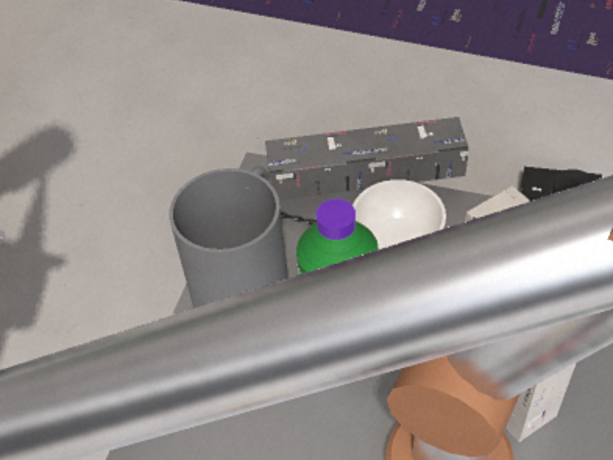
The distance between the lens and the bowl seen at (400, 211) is 85.1cm.
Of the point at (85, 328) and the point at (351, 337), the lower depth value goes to the point at (351, 337).
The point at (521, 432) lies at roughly 68.6cm from the camera.
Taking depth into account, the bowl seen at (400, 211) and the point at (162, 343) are 46.6cm apart.
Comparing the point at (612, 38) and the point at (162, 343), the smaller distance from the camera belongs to the point at (162, 343).
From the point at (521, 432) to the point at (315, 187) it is 31.5cm.
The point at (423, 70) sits 98.9cm from the camera.
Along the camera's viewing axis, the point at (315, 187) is 87.2cm out.
